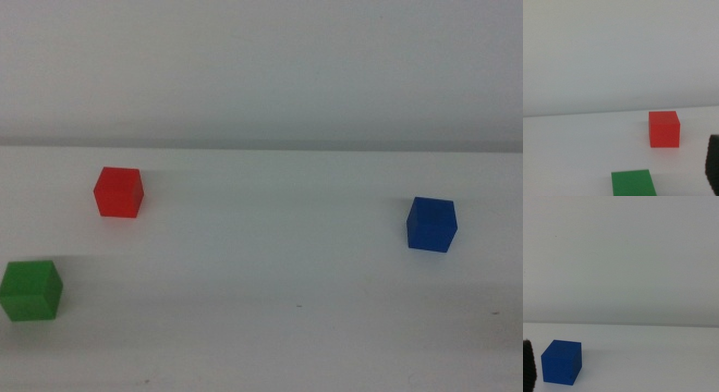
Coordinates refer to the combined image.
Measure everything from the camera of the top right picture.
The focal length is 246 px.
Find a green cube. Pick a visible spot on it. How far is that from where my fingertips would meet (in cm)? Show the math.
Where the fingertips would meet: pixel (609, 158), depth ≈ 11.9 cm
Green cube: pixel (632, 183), depth ≈ 30.3 cm
Forward = object depth − fingertip depth = 30.3 − 11.9 = 18.4 cm
Right of the fingertips ≈ 3.3 cm
Down from the fingertips ≈ 7.5 cm
Distance = √(forward² + right² + down²) = √(18.4² + 3.3² + 7.5²) = 20.1 cm
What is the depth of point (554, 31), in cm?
55.2
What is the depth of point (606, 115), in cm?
57.3
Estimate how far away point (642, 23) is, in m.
0.544
